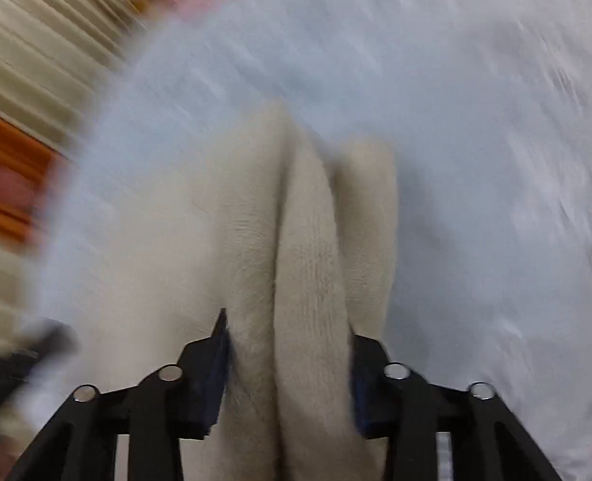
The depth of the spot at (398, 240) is 17 cm.
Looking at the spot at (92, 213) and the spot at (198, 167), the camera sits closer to the spot at (198, 167).
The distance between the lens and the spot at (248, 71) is 33 cm.
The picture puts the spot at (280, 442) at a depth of 9 cm.
